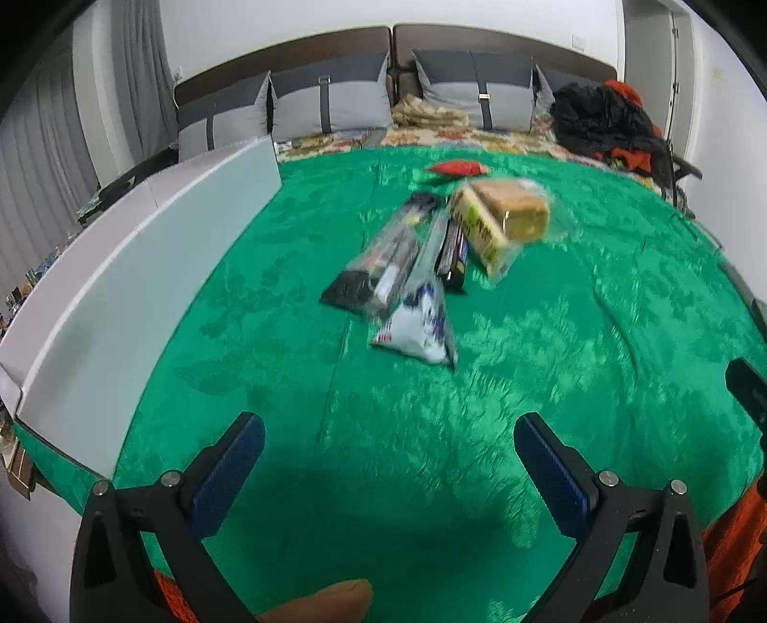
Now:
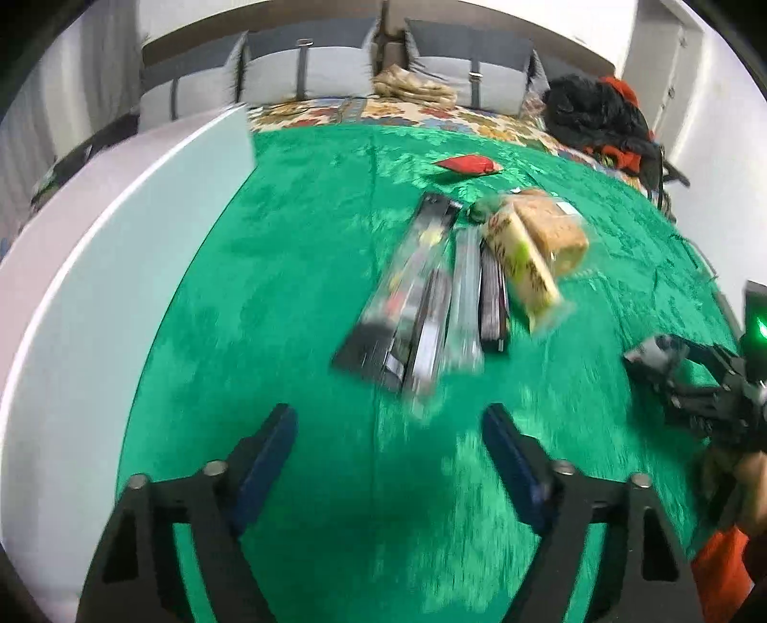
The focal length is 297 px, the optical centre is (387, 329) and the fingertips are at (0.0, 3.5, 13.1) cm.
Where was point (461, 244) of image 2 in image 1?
[434, 221]
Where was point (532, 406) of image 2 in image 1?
[485, 329]
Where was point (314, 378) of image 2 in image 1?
[307, 308]
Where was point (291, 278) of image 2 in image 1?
[301, 253]
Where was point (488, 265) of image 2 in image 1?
[451, 230]
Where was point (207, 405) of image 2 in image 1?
[226, 331]
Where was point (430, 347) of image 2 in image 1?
[390, 279]
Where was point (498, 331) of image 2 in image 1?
[449, 269]
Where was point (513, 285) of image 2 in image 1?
[470, 241]
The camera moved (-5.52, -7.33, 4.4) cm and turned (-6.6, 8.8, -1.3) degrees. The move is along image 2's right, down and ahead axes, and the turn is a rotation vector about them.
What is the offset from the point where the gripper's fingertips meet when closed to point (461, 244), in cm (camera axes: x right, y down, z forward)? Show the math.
Same point in image 1: (434, 221)
Lens distortion: small
Without the rotation = (434, 221) rotated by (6.6, -8.8, 1.3) degrees = (392, 183)
Disparity in x = 392 - 461 = -69 px
Pixels from centre = 392 - 387 = 5 px
Depth = (focal length * move right - pixels from centre * move ahead) / disparity = (297 * (-5.52) - 5 * 4.4) / (-69) = (-1639.44 - 22) / (-69) = -1661.44 / (-69) = 24.1 cm
Right of the camera ≈ 6.3 cm
Down from the camera ≈ -7.2 cm
From the fingertips = (right, down, depth) - fingertips = (6.3, -7.2, 24.1) - (0.0, 3.5, 13.1) = (6.3, -10.7, 11.0) cm
Between the fingers? no
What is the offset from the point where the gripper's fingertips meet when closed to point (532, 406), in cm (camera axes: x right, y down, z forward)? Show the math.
Same point in image 1: (485, 329)
Lens distortion: too large to triangulate
Depth by eye ≈ 17.1 cm
Right of the camera ≈ 9.4 cm
Down from the camera ≈ 5.0 cm
From the fingertips = (right, down, depth) - fingertips = (9.4, 5.0, 17.1) - (0.0, 3.5, 13.1) = (9.4, 1.5, 4.0) cm
Between the fingers? no
